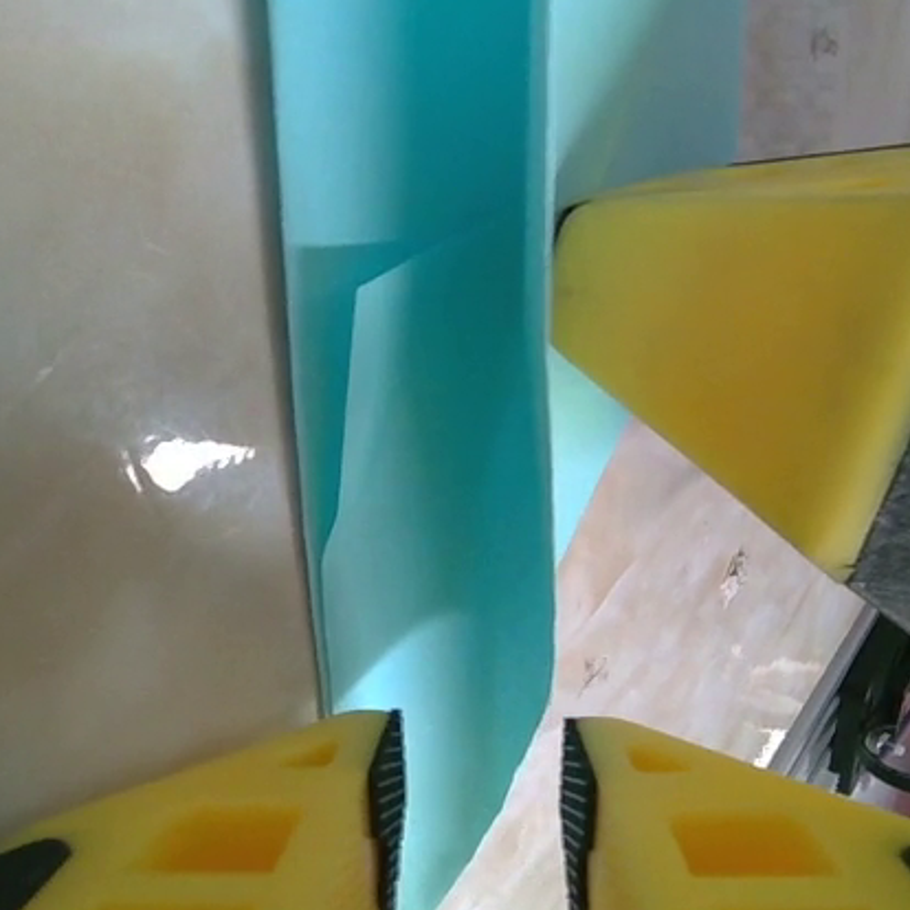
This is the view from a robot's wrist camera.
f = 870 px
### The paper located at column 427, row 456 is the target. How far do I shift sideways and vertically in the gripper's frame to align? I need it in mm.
6mm to the left; 28mm up

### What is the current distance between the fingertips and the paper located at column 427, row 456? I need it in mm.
33mm

